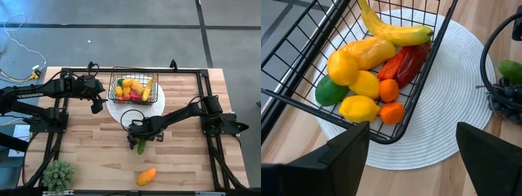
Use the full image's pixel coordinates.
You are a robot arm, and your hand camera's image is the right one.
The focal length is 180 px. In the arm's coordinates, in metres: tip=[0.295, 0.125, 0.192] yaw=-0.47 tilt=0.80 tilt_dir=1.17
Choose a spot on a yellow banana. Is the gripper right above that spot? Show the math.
Yellow banana: at (395, 30)
Going straight down, the gripper lands at: (416, 163)
Gap right in the image ≈ -0.032 m
Gap up in the image ≈ 0.238 m
Image right, in the arm's axes = (cos(yaw), sin(yaw)) = (cos(-0.47), sin(-0.47)) = (0.892, -0.453)
Image up, in the arm's axes = (-sin(yaw), cos(yaw)) = (0.453, 0.892)
Move = gap right × image right + gap up × image up = -0.032 × (0.892, -0.453) + 0.238 × (0.453, 0.892) = (0.079, 0.227) m
Target = tip + move = (0.295, 0.125) + (0.079, 0.227) = (0.374, 0.352) m
Length of the move = √(0.079² + 0.227²) = 0.240 m
Lined up (within 0.02 m)? 0.240 ≥ 0.02, so no
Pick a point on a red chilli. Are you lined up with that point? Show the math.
Red chilli: at (408, 60)
Going straight down, the gripper lands at: (416, 163)
Gap right in the image ≈ -0.009 m
Gap up in the image ≈ 0.186 m
Image right, in the arm's axes = (cos(yaw), sin(yaw)) = (cos(-0.47), sin(-0.47)) = (0.892, -0.453)
Image up, in the arm's axes = (-sin(yaw), cos(yaw)) = (0.453, 0.892)
Move = gap right × image right + gap up × image up = -0.009 × (0.892, -0.453) + 0.186 × (0.453, 0.892) = (0.076, 0.170) m
Target = tip + move = (0.295, 0.125) + (0.076, 0.170) = (0.371, 0.295) m
Length of the move = √(0.076² + 0.170²) = 0.186 m
Lined up (within 0.02 m)? 0.186 ≥ 0.02, so no
